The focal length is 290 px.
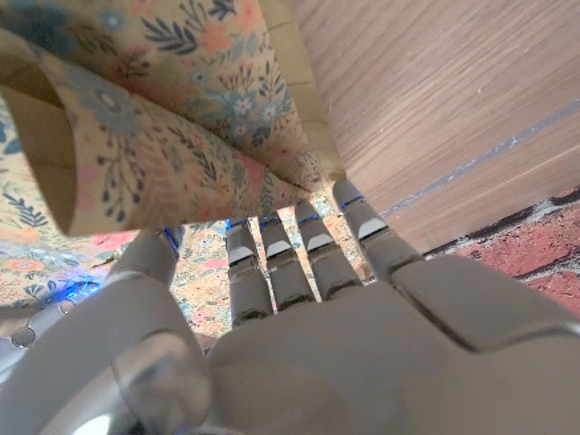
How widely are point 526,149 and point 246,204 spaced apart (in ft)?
0.632

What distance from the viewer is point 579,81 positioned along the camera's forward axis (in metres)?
0.165

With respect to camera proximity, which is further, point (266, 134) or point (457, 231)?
point (457, 231)

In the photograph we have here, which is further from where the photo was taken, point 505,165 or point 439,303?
point 505,165

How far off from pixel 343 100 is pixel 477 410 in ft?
0.333

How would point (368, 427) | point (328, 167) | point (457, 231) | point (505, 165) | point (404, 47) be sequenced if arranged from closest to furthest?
1. point (368, 427)
2. point (404, 47)
3. point (328, 167)
4. point (505, 165)
5. point (457, 231)

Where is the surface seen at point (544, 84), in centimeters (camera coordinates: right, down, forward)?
(11.6, -5.6, 15.7)

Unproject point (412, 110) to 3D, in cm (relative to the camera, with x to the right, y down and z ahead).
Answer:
(5.3, -4.3, 14.2)

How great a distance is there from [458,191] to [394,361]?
0.664ft

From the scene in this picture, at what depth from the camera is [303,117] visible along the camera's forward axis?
0.120 m

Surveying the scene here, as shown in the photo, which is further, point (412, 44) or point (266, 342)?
point (412, 44)

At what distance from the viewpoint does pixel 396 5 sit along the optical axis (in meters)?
0.099

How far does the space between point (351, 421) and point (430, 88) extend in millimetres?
125

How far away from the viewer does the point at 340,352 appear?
0.195 feet

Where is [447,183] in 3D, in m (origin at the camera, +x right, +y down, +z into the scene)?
(0.102, -0.020, 0.212)

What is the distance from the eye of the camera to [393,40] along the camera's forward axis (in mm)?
108

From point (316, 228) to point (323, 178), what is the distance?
36mm

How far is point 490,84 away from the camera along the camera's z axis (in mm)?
144

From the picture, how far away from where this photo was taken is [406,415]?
0.050 m

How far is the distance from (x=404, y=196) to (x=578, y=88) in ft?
0.293

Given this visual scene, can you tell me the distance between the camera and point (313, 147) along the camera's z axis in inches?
5.30

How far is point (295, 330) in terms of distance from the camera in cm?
6.4

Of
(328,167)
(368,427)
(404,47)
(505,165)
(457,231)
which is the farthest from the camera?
(457,231)
